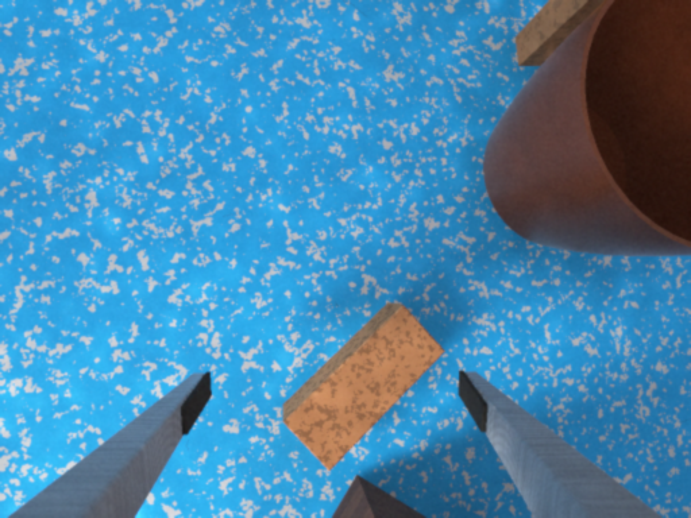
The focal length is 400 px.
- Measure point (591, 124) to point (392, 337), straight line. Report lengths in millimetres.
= 176
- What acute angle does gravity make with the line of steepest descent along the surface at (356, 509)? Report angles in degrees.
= 0
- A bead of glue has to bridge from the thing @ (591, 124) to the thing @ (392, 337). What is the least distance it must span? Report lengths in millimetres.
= 74
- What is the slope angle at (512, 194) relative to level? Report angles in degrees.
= 80
